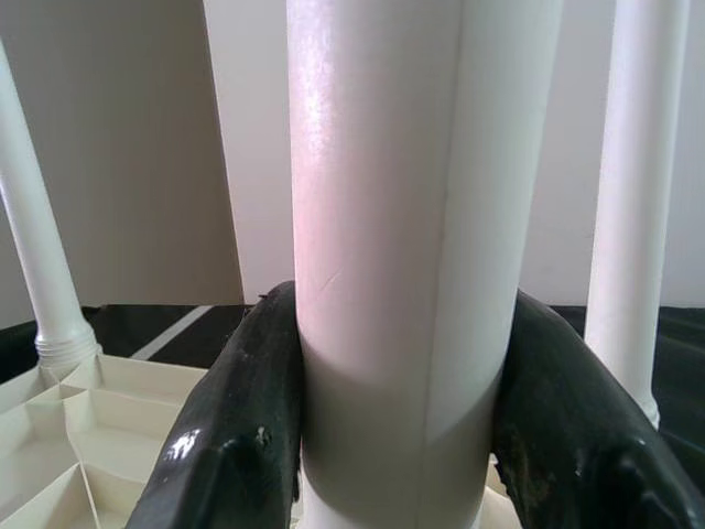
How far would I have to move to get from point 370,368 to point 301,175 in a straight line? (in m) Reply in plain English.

approx 0.030 metres

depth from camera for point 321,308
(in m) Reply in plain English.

Its depth is about 0.066 metres.

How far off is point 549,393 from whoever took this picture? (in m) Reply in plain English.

Roughly 0.061 metres.

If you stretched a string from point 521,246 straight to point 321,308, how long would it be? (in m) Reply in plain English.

That's roughly 0.031 metres.

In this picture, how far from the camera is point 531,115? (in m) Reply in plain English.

It's roughly 0.060 metres from the lens.

